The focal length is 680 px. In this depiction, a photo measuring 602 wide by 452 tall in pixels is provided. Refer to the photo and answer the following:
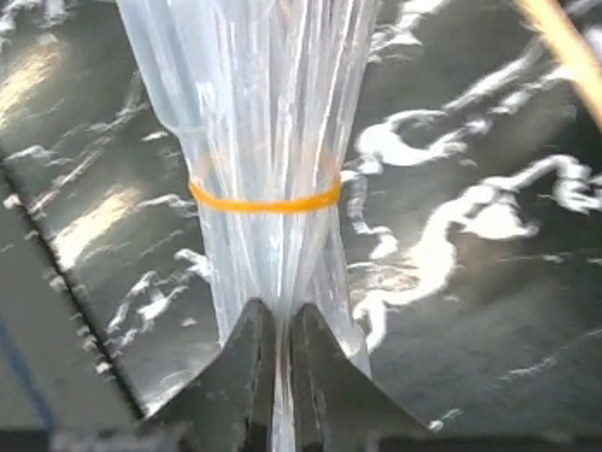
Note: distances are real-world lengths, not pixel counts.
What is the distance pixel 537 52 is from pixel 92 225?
8.52 inches

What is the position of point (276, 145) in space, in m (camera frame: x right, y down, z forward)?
(-0.005, -0.015, 0.129)

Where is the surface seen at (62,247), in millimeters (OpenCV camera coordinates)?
(-121, 11, 341)

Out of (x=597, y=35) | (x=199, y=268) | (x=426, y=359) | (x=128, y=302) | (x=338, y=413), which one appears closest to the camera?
(x=338, y=413)

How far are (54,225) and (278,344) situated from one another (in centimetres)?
24.9

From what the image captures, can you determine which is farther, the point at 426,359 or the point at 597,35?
the point at 426,359

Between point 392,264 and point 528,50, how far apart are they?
0.091 meters

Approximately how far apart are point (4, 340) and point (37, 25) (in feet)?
0.565

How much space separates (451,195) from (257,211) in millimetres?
130

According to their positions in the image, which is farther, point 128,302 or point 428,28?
point 128,302

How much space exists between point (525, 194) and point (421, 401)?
9.1 cm

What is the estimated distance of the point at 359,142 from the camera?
0.258 m

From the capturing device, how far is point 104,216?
325 millimetres

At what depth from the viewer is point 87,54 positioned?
311 millimetres

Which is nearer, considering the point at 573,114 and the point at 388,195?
the point at 573,114

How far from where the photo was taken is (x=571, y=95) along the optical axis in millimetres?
221

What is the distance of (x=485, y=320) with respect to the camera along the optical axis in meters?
0.247

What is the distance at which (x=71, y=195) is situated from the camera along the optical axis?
1.090 ft

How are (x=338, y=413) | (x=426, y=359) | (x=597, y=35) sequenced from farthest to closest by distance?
(x=426, y=359) > (x=597, y=35) > (x=338, y=413)

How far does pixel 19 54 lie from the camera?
33.1 cm

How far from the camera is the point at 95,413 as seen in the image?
0.350 metres

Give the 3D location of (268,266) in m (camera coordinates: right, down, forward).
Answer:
(-0.007, 0.008, 0.134)

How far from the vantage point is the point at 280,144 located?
12.9cm
